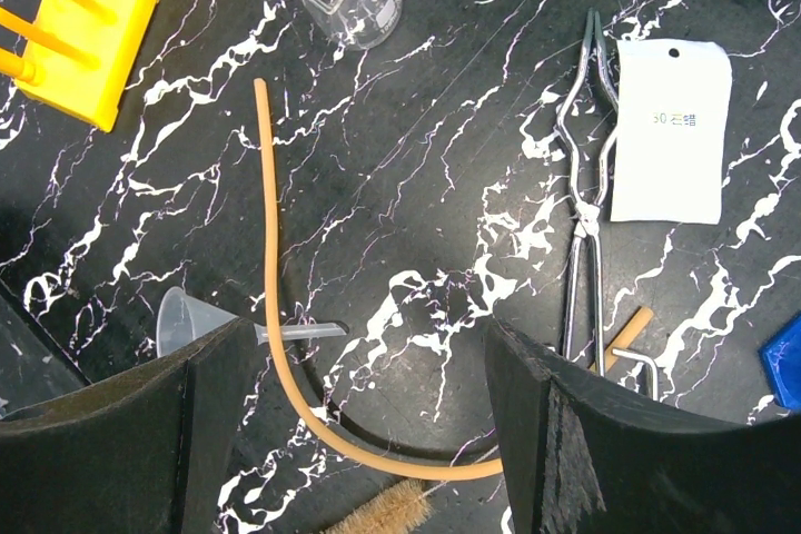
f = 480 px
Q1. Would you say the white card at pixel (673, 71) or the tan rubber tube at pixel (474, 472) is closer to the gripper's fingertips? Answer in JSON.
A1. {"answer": "tan rubber tube"}

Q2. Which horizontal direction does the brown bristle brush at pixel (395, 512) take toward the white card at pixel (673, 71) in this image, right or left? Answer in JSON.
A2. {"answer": "right"}

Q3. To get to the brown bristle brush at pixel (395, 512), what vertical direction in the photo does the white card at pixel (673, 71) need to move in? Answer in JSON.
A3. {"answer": "down"}

